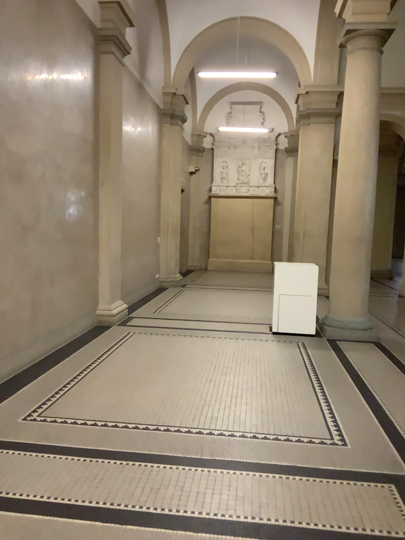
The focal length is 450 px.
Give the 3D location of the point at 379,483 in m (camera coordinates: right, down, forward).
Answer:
(1.05, 1.27, 2.65)

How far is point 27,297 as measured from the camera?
459 cm

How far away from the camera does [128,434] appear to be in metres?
3.18

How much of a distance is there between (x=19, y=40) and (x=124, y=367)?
3290 mm

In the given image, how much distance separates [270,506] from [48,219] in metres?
3.68

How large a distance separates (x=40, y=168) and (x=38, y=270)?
1.06 metres

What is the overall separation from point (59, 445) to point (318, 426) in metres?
1.89

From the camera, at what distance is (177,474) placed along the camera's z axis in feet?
8.81

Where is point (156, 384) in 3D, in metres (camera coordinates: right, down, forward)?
(-0.44, 1.08, 4.18)

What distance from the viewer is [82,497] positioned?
244 cm

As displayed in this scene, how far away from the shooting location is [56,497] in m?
2.43

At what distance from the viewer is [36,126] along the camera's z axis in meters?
4.50

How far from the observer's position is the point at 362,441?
3.19 metres

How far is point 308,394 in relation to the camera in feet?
13.2

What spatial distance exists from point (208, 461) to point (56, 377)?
2049 millimetres

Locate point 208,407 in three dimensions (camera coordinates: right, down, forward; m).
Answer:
(0.05, 1.14, 3.69)

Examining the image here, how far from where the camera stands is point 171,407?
366cm
